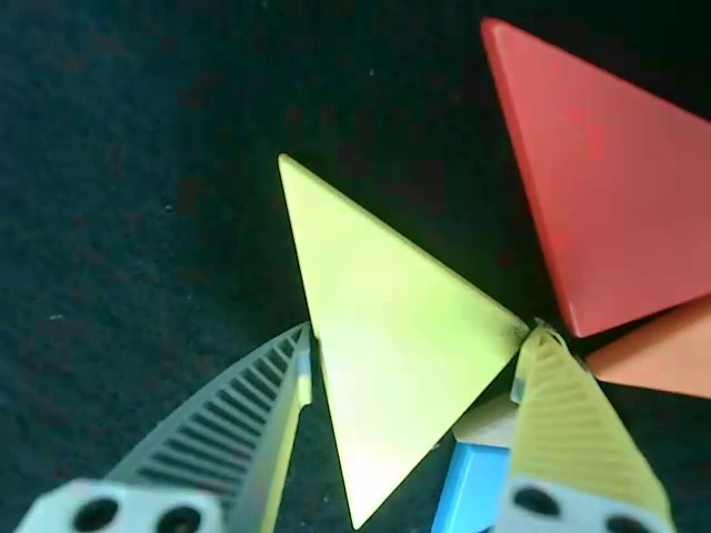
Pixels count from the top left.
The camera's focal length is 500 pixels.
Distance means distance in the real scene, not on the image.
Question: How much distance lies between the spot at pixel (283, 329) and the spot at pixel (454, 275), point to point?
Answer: Roughly 3.9 centimetres.

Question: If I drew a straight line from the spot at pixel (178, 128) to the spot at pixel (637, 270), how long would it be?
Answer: I'd say 9.2 centimetres.

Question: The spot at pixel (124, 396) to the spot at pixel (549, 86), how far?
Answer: It's about 11.0 centimetres.

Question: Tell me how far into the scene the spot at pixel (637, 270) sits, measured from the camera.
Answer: The camera is 10.1 centimetres from the spot at pixel (637, 270).

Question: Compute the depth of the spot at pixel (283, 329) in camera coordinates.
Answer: Maybe 11.1 centimetres.

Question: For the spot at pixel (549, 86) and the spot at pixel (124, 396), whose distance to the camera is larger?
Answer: My answer is the spot at pixel (124, 396).

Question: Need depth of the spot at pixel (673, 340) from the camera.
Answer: I'd estimate 10.5 centimetres.

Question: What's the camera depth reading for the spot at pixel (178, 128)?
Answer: I'd say 9.1 centimetres.

